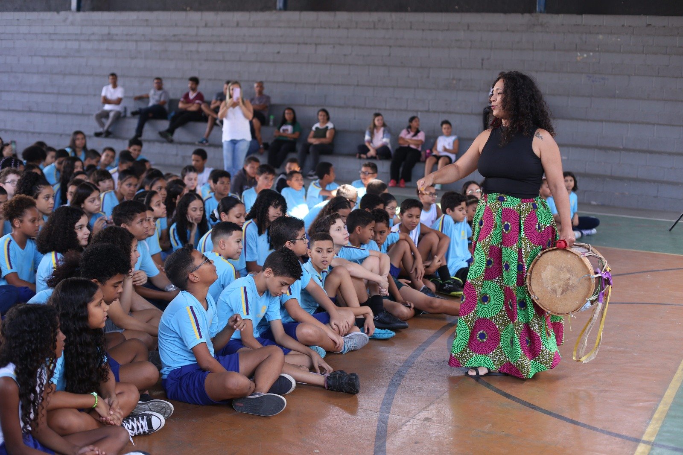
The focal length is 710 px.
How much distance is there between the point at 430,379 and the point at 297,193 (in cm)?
389

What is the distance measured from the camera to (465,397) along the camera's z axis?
3703mm

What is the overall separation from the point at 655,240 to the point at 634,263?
1.45 meters

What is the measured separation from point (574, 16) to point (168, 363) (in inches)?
440

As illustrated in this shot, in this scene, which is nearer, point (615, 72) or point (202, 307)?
point (202, 307)

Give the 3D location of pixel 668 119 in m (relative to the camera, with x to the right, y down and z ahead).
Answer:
(5.26, -1.74, 11.49)

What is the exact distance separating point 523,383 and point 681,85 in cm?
945

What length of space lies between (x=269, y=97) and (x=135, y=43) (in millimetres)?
4084

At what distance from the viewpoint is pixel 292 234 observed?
4.53 m

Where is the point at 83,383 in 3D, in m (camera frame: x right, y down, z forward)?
(-1.07, 0.65, 2.96)

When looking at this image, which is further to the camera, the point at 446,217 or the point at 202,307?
the point at 446,217

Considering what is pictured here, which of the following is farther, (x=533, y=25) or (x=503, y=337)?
(x=533, y=25)

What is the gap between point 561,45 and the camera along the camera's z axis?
12.5 metres

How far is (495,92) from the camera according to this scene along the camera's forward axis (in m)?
3.89

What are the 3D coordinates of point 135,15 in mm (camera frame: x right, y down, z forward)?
(-4586, -4719, 15906)

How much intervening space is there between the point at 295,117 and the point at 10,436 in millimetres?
10875

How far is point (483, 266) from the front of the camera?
13.1 feet

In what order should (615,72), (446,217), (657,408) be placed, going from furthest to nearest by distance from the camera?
(615,72), (446,217), (657,408)

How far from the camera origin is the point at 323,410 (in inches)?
137

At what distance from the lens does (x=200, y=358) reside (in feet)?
11.2

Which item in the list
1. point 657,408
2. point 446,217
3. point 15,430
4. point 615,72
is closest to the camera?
point 15,430

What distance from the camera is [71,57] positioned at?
16.0 metres

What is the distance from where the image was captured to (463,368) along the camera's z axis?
419cm
